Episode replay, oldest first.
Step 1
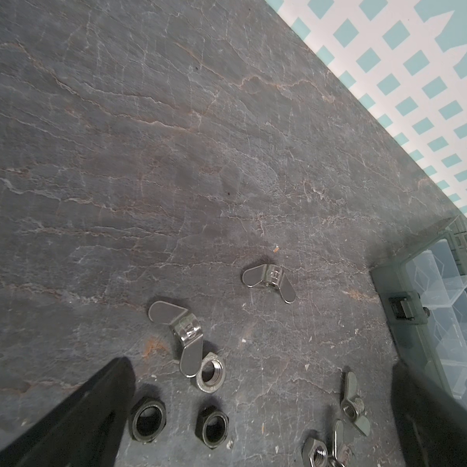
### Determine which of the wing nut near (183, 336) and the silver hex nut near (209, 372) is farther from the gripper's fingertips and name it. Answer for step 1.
the silver hex nut

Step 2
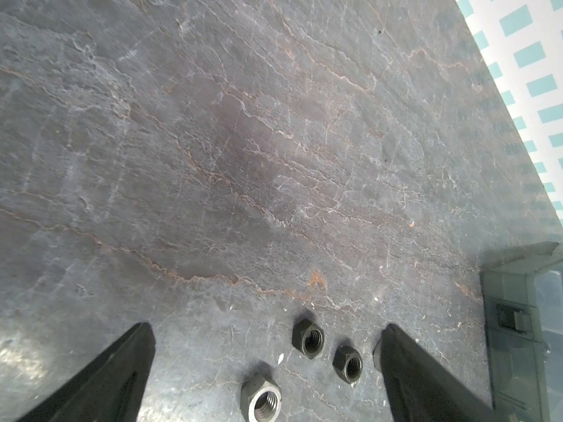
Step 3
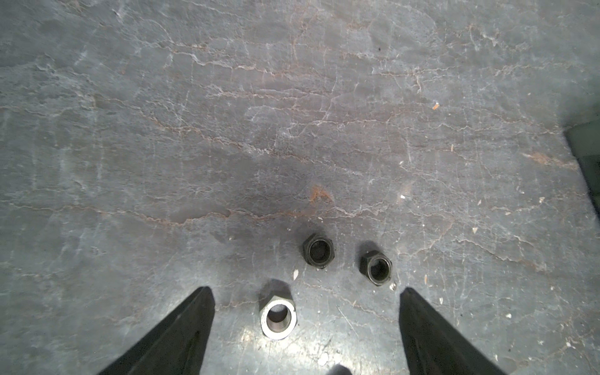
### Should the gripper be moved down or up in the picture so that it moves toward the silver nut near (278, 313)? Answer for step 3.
down

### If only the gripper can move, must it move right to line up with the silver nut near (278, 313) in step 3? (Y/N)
N

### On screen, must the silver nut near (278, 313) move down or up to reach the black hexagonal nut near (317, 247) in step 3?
up

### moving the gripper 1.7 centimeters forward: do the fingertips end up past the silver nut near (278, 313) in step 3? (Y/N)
N

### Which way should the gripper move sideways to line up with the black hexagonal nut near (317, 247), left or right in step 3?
right

